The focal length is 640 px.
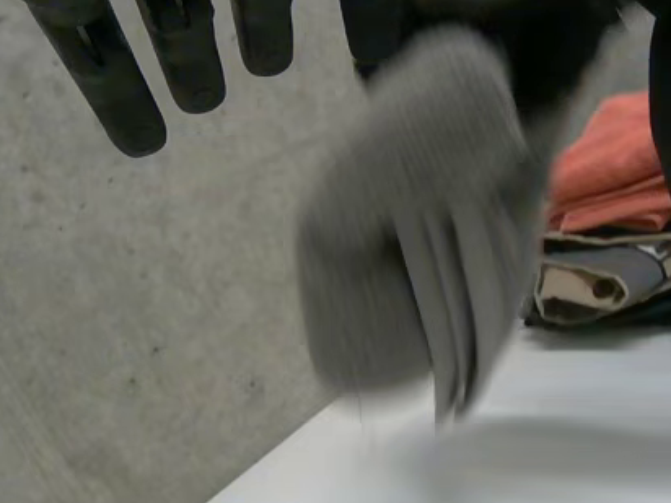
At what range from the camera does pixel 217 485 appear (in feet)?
2.26

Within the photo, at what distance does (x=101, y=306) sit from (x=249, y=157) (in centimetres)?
24.6

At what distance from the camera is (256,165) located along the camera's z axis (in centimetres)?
78.2

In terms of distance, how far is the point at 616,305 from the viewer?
53.1 cm

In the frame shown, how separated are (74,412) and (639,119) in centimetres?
61.2

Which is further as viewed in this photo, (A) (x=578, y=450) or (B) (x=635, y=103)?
(B) (x=635, y=103)

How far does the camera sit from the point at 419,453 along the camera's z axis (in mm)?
554

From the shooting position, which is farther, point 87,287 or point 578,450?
point 87,287

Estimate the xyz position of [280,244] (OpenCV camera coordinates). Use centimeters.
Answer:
(-6.4, -0.7, 78.5)

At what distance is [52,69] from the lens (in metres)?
0.66

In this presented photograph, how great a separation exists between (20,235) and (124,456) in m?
0.23

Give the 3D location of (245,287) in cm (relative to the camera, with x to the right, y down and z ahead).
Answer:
(-10.3, 4.3, 74.8)

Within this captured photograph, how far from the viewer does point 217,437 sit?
0.70 metres

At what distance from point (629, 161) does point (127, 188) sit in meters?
0.49

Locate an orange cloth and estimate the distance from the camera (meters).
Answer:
(613, 171), 0.571 meters

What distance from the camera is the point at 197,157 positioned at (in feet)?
2.43

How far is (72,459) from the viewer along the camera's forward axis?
61.4cm

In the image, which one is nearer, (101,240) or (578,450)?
(578,450)
